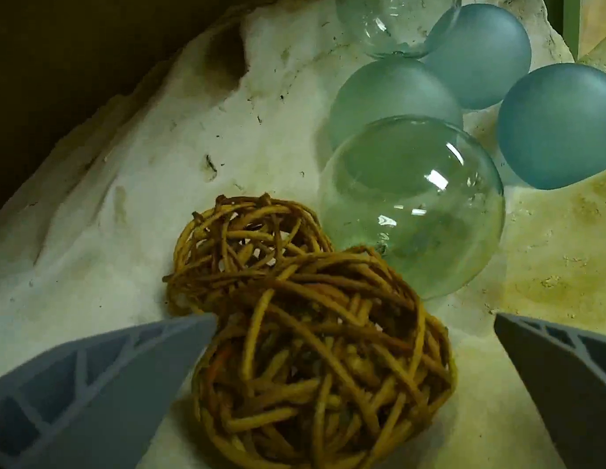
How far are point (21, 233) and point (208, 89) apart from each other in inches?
5.55

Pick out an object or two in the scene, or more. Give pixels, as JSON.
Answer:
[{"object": "clear glass sphere", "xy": [412, 207]}]

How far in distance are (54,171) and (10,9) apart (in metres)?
0.124

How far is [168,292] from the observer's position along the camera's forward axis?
0.668 ft

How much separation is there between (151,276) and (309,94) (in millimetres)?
194

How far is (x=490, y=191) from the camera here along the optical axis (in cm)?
21.8

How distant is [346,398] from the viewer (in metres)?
0.118

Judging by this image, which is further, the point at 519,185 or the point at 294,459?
the point at 519,185

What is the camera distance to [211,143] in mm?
264

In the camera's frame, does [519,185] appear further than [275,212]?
Yes

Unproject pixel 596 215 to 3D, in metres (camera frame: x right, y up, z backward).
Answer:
(0.156, 0.009, -0.207)

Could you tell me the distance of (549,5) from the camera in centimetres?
42.9

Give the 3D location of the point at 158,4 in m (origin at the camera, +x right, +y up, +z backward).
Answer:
(-0.122, 0.188, -0.338)

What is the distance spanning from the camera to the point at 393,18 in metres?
0.311

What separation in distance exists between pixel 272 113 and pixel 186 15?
0.143m

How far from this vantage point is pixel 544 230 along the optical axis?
23.1 cm

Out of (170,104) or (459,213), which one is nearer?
(459,213)

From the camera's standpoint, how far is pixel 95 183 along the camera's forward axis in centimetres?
21.6
